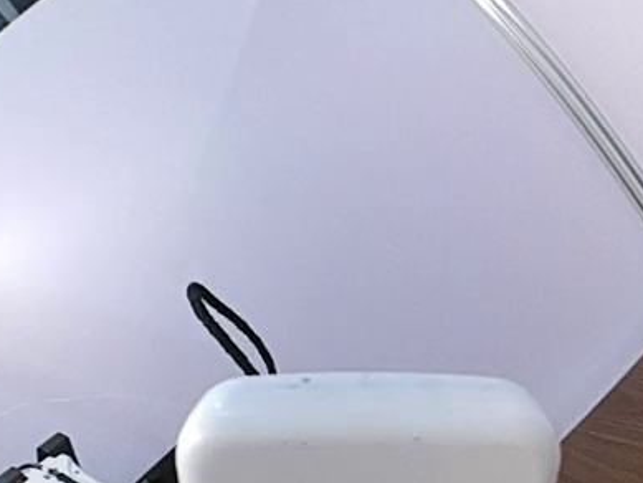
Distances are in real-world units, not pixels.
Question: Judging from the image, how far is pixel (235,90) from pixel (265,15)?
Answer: 12.2 centimetres.

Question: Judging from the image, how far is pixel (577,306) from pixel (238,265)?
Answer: 47.1 centimetres.

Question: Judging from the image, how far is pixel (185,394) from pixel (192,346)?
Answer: 6.1 centimetres.

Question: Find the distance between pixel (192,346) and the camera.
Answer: 67.9 centimetres.

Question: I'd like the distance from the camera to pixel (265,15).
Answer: 74.7 centimetres.

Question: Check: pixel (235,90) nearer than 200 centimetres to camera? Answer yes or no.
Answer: Yes.

